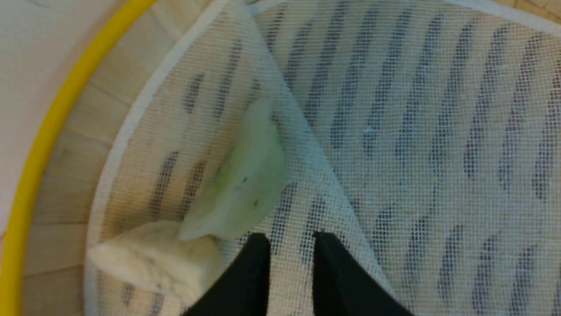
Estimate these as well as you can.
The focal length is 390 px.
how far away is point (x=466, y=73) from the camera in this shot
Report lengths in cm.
15.8
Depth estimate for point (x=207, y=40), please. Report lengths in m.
0.161
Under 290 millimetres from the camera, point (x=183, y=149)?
yes
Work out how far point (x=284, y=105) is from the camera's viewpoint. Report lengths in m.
0.160
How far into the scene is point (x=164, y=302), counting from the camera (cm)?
15.4
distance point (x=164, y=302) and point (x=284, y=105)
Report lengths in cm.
9.0
